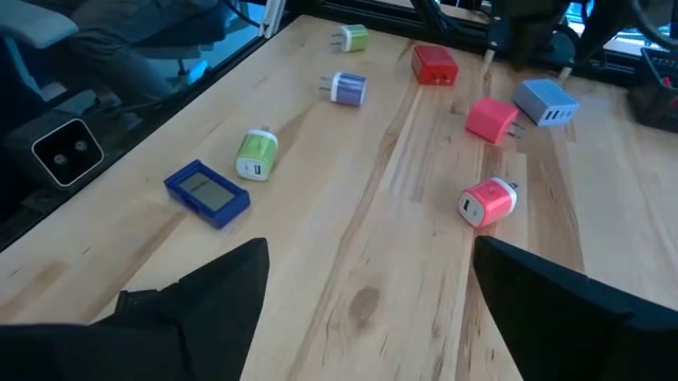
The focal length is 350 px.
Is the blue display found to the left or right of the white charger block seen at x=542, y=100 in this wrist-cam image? Left.
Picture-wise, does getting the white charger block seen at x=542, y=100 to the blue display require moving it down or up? Down.
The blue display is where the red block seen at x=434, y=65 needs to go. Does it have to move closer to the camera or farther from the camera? Closer.
